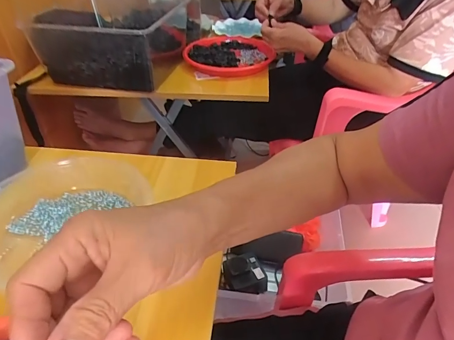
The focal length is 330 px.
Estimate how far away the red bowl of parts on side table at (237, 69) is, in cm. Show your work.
Edges: (182, 56), (276, 56)
Physical size ≈ 26.2 cm
Apparent size = 276 − 182 = 94 px
Distance = focal length × physical size / apparent size = 330 × 26.2 / 94 = 92.0 cm
